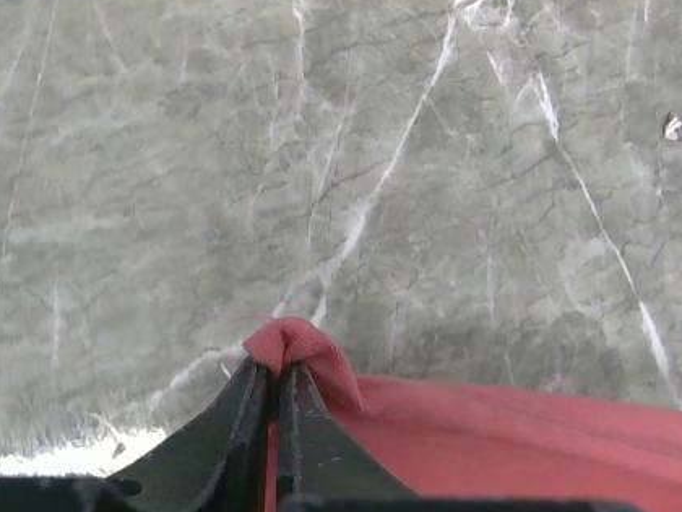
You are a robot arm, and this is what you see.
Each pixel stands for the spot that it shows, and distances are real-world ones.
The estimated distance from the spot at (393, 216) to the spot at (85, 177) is 0.122 m.
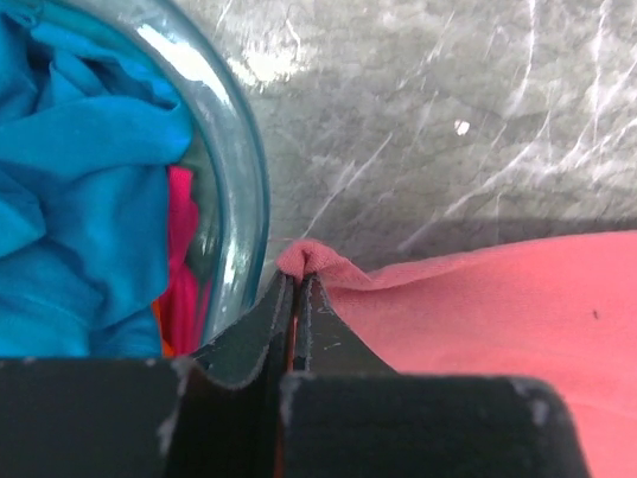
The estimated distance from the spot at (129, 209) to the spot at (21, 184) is 0.035 m.
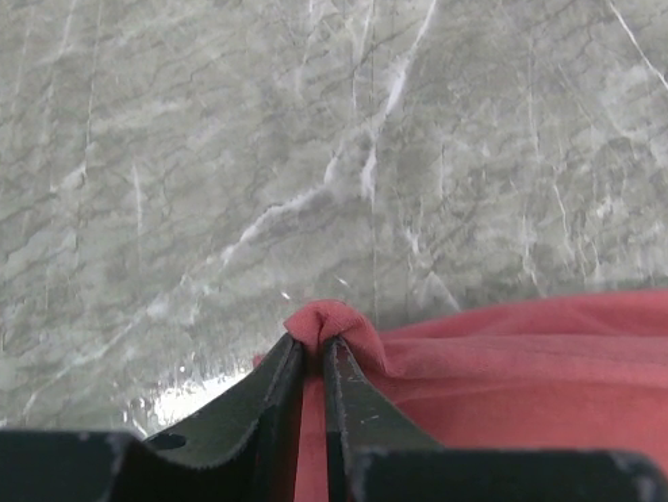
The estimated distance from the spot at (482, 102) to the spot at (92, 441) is 0.224 m.
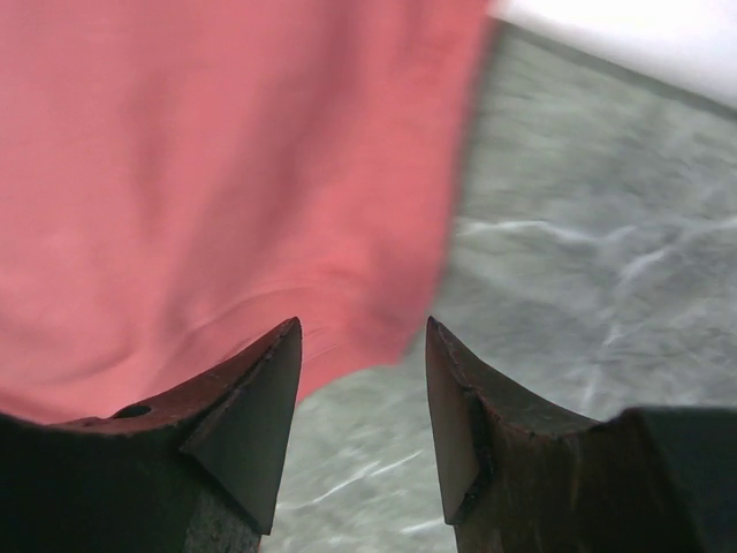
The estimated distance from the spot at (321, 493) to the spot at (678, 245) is 0.208 m.
